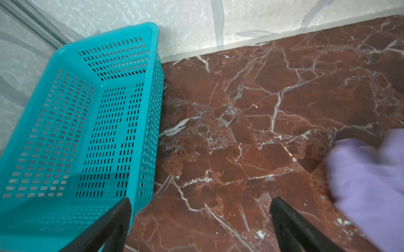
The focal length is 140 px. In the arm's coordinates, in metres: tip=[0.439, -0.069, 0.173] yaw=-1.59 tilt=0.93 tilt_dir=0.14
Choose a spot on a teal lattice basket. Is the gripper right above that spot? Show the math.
Teal lattice basket: pixel (87, 131)
Where the gripper would land: (219, 201)
Error right in the image ≈ -0.315 m
Error up in the image ≈ 0.147 m
Image right, in the arm's axes = (cos(yaw), sin(yaw)) = (cos(-1.59), sin(-1.59)) = (-0.019, -1.000)
Image up, in the arm's axes = (-sin(yaw), cos(yaw)) = (1.000, -0.019)
Move = error right · image right + error up · image up = -0.315 · (-0.019, -1.000) + 0.147 · (1.000, -0.019) = (0.153, 0.312) m
Goal = tip + move = (0.439, -0.069) + (0.153, 0.312) = (0.592, 0.243) m
Length of the move = √(0.153² + 0.312²) = 0.347 m
Lined up (within 0.02 m)? 0.347 ≥ 0.02, so no
